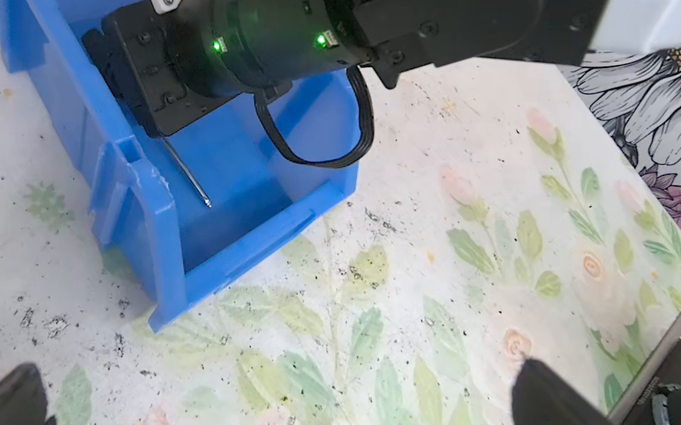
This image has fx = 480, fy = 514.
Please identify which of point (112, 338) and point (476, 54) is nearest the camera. Point (476, 54)
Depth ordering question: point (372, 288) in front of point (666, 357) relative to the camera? Yes
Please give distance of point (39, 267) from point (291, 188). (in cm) 17.7cm
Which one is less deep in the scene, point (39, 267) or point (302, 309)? Point (39, 267)
